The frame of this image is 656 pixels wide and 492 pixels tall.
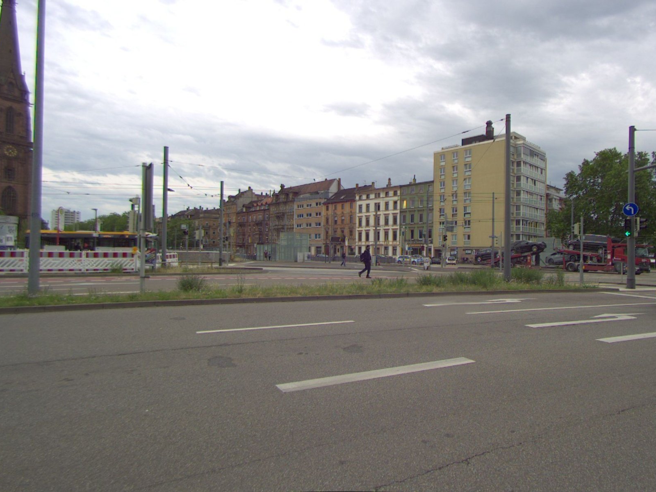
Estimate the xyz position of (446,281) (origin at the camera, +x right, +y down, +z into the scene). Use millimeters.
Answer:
(4857, 1396, 16338)

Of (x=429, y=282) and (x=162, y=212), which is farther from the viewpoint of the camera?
(x=162, y=212)

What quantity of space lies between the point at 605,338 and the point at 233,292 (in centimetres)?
820

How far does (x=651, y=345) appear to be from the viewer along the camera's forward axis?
20.8 ft

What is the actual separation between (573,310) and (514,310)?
1.60m

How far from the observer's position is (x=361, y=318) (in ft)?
26.3

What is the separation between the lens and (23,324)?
6.84 m

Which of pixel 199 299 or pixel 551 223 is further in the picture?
pixel 551 223

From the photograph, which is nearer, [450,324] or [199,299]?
[450,324]

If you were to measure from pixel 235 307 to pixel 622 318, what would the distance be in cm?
870

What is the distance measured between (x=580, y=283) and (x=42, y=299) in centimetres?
1824

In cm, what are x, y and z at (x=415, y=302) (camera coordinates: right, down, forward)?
(227, 142, 1040)

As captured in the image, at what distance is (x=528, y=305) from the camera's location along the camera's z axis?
407 inches

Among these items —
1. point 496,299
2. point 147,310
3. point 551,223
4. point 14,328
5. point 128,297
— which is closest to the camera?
point 14,328

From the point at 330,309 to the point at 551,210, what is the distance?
7566cm

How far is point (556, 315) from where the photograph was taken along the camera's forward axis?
29.1 feet

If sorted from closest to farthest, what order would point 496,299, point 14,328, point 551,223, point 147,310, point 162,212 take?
point 14,328 < point 147,310 < point 496,299 < point 162,212 < point 551,223

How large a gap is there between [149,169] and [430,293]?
8.61 meters

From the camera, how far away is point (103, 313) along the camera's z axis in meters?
8.05

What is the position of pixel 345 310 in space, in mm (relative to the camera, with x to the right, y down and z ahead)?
(409, 1390, 9092)

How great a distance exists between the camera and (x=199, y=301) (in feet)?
31.4

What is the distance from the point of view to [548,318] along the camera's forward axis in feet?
27.9

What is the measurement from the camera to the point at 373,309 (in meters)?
9.12
